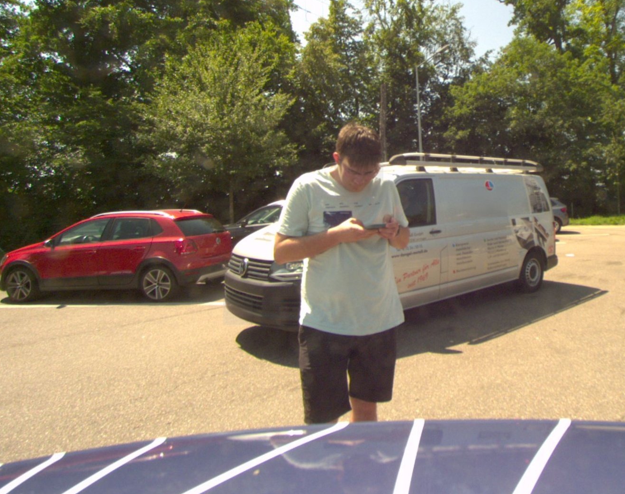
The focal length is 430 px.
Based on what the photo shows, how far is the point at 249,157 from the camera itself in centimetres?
1704

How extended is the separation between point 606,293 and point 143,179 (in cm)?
2146

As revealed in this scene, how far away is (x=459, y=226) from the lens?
5266 millimetres

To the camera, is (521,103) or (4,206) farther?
(521,103)

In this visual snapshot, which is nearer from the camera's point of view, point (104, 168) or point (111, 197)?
point (104, 168)

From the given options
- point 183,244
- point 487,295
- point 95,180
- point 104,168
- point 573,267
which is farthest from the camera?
point 104,168

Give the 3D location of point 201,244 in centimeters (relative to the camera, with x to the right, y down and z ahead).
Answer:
(-170, -7, 798)

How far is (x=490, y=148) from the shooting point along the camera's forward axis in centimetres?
2404

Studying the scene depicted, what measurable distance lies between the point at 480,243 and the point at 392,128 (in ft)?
79.3

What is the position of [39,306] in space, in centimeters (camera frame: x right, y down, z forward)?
(-447, 96, 906)

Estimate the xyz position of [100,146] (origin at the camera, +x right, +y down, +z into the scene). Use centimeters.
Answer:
(-1010, -524, 2482)

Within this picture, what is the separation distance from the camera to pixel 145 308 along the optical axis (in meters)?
7.80

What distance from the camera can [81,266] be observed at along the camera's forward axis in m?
8.15

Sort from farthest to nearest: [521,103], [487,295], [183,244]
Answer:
1. [521,103]
2. [183,244]
3. [487,295]

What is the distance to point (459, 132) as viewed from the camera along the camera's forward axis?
24358mm

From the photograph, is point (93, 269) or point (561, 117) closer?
point (93, 269)

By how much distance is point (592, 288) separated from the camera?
673 cm

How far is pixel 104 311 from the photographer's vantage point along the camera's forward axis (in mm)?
8243

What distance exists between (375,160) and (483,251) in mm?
21717

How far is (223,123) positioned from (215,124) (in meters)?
0.26

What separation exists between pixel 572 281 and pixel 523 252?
93.9 inches

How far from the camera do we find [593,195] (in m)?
26.2

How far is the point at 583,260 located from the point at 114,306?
32.5 feet
